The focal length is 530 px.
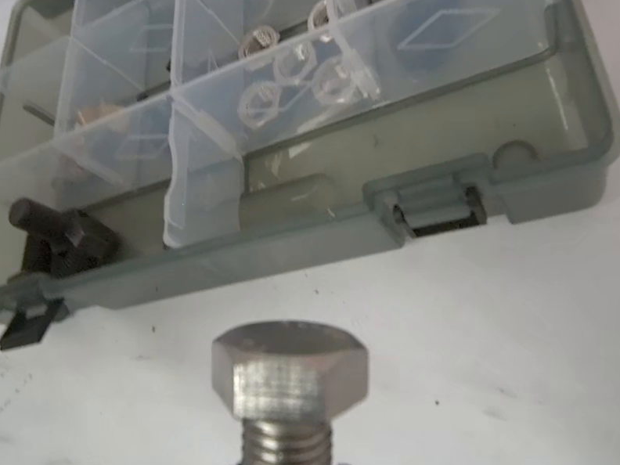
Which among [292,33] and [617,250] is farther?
[292,33]

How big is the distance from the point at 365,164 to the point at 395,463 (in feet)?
0.36

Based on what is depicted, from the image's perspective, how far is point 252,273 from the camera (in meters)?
0.23

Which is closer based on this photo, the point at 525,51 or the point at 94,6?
the point at 525,51

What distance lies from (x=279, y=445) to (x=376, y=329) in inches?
5.08

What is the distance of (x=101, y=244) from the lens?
26.8 cm

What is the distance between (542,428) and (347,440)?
0.218ft

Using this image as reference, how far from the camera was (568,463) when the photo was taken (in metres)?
0.17

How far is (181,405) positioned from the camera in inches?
9.37

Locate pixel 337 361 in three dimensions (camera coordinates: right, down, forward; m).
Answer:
(0.004, 0.018, 0.084)

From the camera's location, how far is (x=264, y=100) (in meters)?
0.22

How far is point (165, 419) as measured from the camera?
9.43 inches

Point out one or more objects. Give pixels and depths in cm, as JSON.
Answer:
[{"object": "silver screw", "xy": [289, 397], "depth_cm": 8.1}]

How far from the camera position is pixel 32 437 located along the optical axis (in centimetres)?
27.3

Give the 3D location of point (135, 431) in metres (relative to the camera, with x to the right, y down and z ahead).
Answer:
(-0.082, 0.085, 0.245)

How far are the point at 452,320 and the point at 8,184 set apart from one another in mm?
230

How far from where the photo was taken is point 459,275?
0.20 m

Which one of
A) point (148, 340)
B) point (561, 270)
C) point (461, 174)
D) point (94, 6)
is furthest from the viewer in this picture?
point (94, 6)
